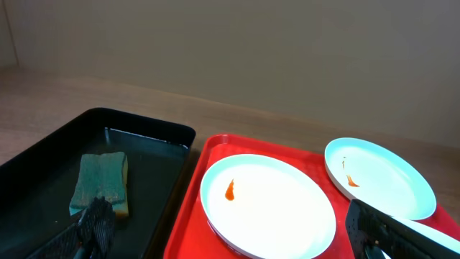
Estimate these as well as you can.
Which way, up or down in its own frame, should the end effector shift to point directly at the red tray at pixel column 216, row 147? down
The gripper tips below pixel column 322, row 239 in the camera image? no
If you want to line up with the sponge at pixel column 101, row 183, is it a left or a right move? left
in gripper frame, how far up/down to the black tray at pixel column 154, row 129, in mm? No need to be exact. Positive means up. -105
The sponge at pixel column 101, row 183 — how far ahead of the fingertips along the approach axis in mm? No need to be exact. 145
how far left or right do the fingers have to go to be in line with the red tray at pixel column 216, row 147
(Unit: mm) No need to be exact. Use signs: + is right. -27
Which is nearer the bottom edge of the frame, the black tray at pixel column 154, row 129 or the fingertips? the fingertips
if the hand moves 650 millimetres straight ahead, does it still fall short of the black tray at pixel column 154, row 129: no
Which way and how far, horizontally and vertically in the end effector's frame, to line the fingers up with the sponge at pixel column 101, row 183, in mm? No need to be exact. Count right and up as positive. [-151, -103]
